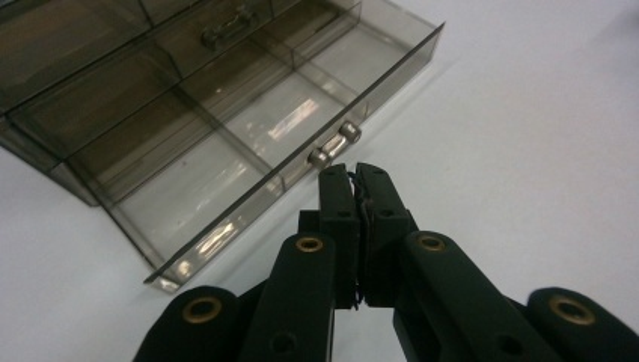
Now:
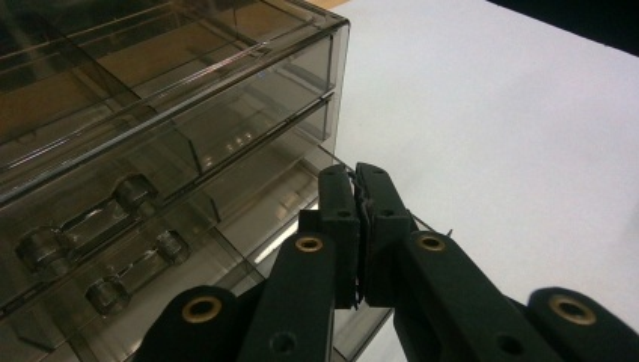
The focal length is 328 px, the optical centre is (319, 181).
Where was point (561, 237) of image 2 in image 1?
[541, 45]
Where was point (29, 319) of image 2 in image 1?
[173, 41]
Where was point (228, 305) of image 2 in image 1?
on the gripper
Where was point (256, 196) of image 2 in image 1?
[295, 27]
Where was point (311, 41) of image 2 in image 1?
out of view
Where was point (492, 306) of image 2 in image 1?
on the gripper
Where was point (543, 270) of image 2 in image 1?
[521, 66]
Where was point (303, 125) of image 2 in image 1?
out of view
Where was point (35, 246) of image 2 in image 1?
out of view
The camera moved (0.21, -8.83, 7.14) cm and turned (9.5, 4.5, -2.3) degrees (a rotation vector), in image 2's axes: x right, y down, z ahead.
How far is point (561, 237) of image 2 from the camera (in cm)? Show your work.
Match in image 1: (541, 45)
Lens distortion: small
Without the rotation = (541, 45) rotated by (-9.5, -4.5, 2.3) degrees = (499, 117)
Parallax in y = 117 - 237 = -120 px
Pixels from centre = 117 - 181 = -64 px
Depth = (focal length * move down - pixels from centre * move ahead) / parallax = (328 * (-8.83) - (-64) * 7.14) / (-120) = (-2896.24 - (-456.96)) / (-120) = -2439.28 / (-120) = 20.3 cm
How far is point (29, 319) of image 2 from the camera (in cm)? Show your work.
Match in image 1: (173, 41)
Lens distortion: small
Without the rotation = (173, 41) rotated by (-9.5, -4.5, 2.3) degrees = (155, 92)
Parallax in y = 92 - 319 = -227 px
Pixels from centre = 92 - 181 = -89 px
Depth = (focal length * move down - pixels from centre * move ahead) / parallax = (328 * (-8.83) - (-89) * 7.14) / (-227) = (-2896.24 - (-635.46)) / (-227) = -2260.78 / (-227) = 10.0 cm
